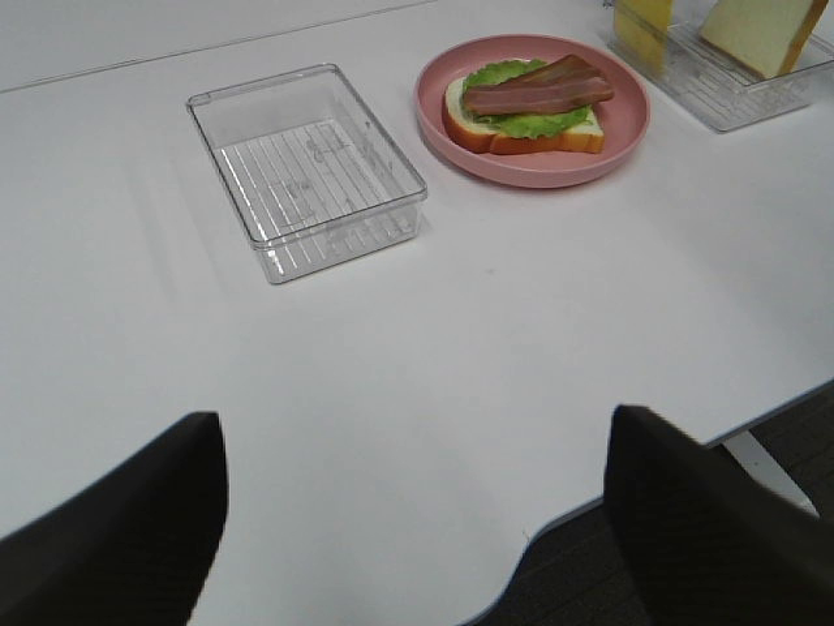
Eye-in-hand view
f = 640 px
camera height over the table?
The lens's height over the table is 35.9 centimeters.
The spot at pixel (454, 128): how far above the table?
Measured up from the table, the spot at pixel (454, 128) is at 1.6 centimeters.
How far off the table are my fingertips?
The fingertips are 24.6 centimeters off the table.
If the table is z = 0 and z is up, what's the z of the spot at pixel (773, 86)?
The spot at pixel (773, 86) is 4.1 centimeters above the table.
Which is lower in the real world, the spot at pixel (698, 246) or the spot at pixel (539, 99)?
Of the spot at pixel (698, 246) and the spot at pixel (539, 99), the spot at pixel (698, 246) is lower.
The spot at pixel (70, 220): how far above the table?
Measured up from the table, the spot at pixel (70, 220) is at 0.0 centimeters.
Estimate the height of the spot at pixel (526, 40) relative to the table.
Relative to the table, the height of the spot at pixel (526, 40) is 3.0 centimeters.
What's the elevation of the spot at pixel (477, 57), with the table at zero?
Measured up from the table, the spot at pixel (477, 57) is at 1.9 centimeters.
